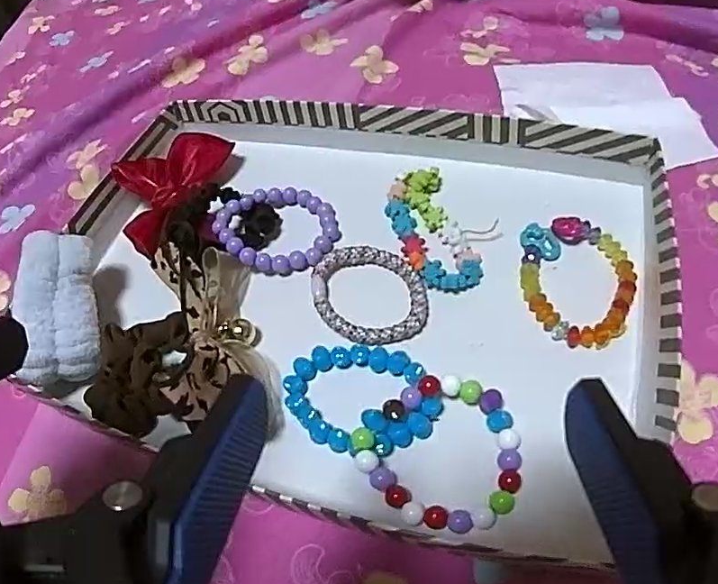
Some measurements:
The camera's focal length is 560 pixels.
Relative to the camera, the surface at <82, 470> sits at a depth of 247 mm.
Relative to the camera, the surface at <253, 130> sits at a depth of 368 mm.
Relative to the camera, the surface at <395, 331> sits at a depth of 258 mm.
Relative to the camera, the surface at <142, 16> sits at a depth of 606 mm.
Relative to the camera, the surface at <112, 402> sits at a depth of 245 mm.
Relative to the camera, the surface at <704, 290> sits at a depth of 246 mm.
